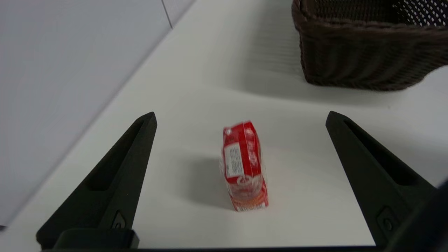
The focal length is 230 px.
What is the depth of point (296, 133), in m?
0.28
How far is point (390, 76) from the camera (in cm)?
26.0
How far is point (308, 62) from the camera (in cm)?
27.6
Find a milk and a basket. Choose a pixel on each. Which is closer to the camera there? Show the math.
Milk: pixel (244, 164), depth ~ 16.9 cm
Basket: pixel (364, 66), depth ~ 25.4 cm
Compare the depths: 16.9 < 25.4
Closer to the camera: milk
